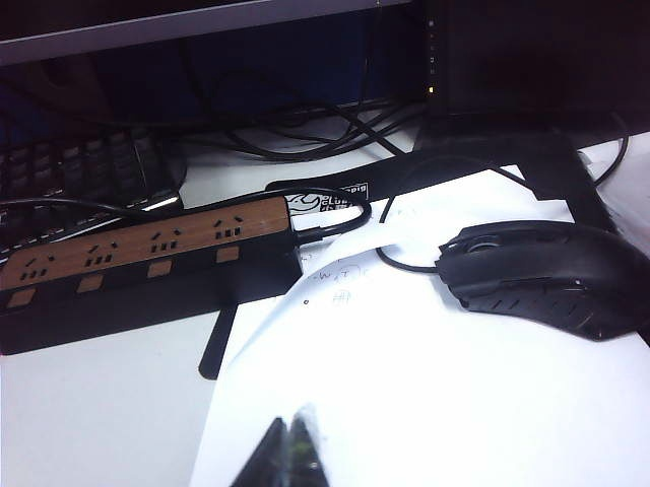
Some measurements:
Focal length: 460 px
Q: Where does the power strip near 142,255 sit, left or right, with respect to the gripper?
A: For the power strip near 142,255, it's left.
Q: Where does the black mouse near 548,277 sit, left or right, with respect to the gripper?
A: For the black mouse near 548,277, it's right.
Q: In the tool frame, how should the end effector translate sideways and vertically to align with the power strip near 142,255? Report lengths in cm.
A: The gripper should go 11.7 cm left and 8.2 cm down.
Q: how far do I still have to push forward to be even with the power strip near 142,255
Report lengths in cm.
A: The power strip near 142,255: 18.7 cm.
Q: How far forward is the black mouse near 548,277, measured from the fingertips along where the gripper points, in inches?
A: 5.4 in forward.
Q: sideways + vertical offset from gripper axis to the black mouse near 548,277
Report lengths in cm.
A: Move 12.0 cm right and 6.1 cm down.
